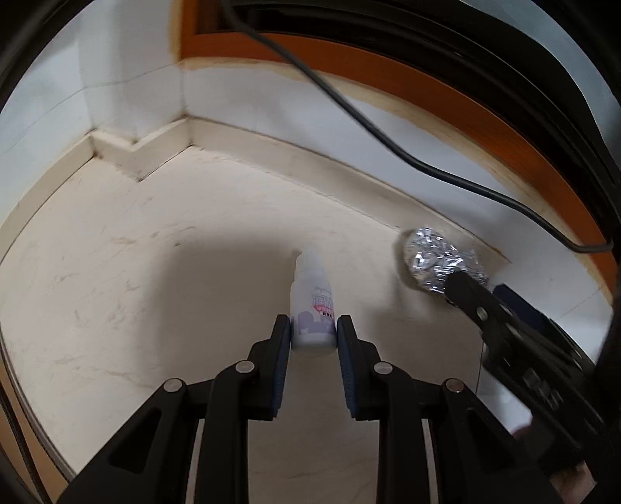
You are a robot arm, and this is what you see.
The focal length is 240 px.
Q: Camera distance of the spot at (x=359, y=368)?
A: about 7.6 cm
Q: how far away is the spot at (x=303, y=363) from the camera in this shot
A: about 14.3 cm
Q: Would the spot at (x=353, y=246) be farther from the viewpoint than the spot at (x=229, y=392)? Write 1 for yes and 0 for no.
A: 1
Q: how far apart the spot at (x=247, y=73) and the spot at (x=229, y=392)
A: about 23.3 cm
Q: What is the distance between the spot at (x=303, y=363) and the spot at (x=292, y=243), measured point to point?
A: about 9.4 cm
